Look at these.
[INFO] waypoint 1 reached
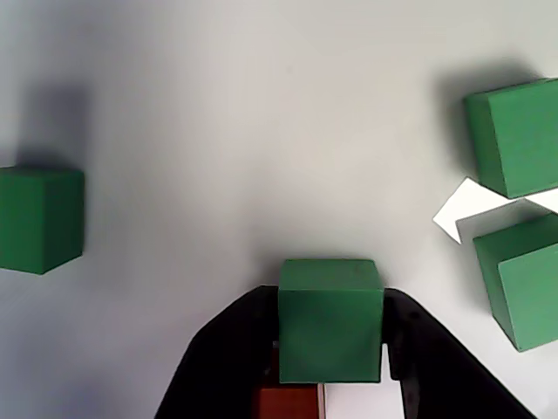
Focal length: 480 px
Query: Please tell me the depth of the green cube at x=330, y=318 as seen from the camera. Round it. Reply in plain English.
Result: Somewhere near 0.10m.
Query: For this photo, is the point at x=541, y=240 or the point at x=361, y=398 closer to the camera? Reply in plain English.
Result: Pretty sure it's the point at x=541, y=240.
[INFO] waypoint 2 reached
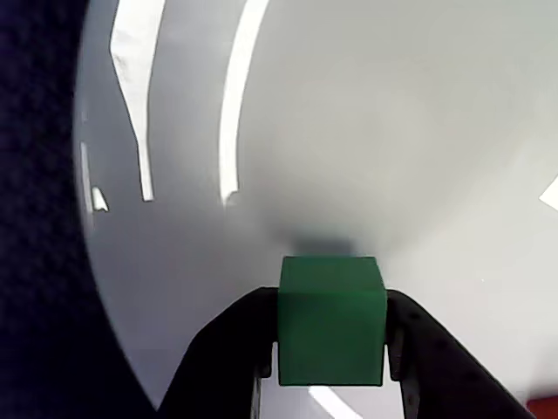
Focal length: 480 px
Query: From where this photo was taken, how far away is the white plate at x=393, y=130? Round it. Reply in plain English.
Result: It's roughly 0.11m from the lens.
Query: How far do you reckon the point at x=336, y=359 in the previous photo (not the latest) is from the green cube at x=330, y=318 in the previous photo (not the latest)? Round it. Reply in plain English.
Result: About 0.01m apart.
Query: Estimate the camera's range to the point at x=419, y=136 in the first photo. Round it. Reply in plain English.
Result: The camera is 0.10m from the point at x=419, y=136 in the first photo.
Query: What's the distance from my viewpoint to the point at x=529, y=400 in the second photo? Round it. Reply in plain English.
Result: It's 0.12m away.
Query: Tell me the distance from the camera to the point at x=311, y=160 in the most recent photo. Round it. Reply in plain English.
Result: The camera is 0.11m from the point at x=311, y=160 in the most recent photo.
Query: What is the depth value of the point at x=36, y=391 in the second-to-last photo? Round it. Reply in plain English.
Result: It's about 0.12m away.
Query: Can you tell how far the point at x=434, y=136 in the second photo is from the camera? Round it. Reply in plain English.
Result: I'd estimate 0.11m.
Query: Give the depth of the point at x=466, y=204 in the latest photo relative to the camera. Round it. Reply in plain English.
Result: About 0.11m.
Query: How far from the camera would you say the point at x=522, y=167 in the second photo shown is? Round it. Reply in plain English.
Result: 0.11m.
